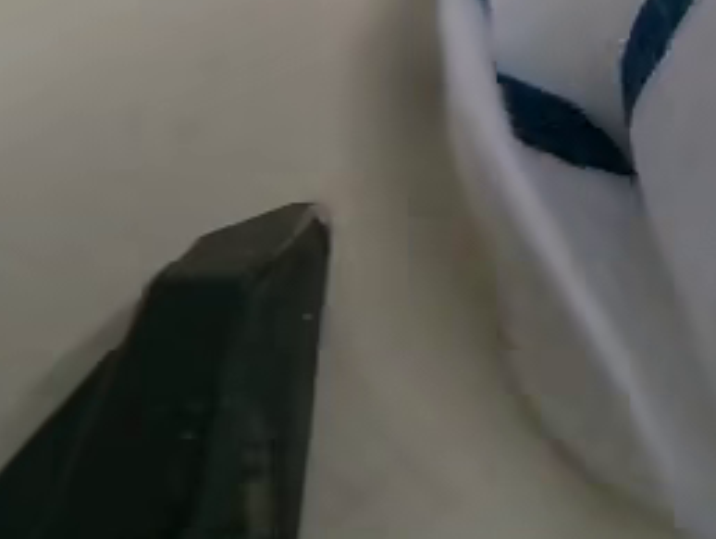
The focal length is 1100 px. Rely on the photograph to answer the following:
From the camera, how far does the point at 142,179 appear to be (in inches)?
4.45

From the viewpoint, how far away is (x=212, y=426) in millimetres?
69

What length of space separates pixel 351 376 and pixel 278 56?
0.038 meters

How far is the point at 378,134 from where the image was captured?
0.122m

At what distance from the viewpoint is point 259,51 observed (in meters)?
0.123

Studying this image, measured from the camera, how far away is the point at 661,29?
91 millimetres

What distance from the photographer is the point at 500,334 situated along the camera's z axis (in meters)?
0.114

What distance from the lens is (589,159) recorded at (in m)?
0.099

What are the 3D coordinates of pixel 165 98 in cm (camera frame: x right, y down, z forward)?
(-2.0, -1.8, 11.8)

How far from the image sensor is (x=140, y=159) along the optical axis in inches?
4.49

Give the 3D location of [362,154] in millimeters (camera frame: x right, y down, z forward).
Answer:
(1, -13, 120)

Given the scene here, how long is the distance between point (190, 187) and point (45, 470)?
0.158ft

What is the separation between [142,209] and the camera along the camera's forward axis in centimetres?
11.2

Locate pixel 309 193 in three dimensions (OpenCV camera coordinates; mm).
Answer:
(-5, -8, 116)
